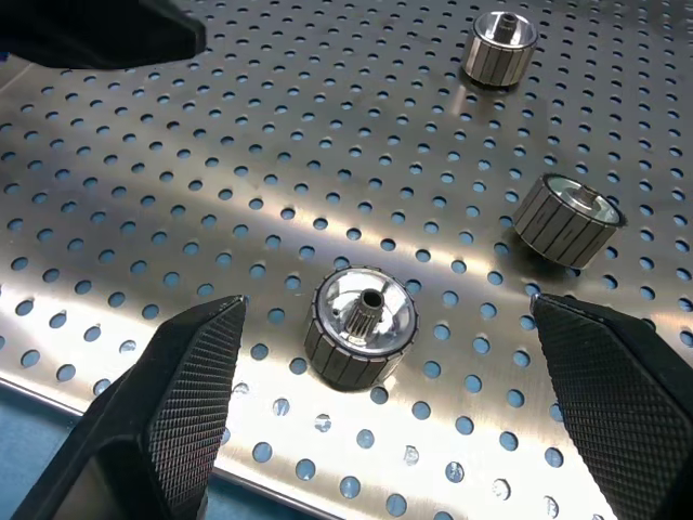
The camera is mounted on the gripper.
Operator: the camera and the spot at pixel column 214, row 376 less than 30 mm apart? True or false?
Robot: false
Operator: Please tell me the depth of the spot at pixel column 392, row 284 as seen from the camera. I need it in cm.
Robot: 15.3 cm
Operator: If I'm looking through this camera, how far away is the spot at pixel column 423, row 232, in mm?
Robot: 194 mm
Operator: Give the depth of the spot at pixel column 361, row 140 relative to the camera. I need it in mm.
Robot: 221 mm
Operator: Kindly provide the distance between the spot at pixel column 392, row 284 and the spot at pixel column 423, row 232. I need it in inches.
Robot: 2.0 in
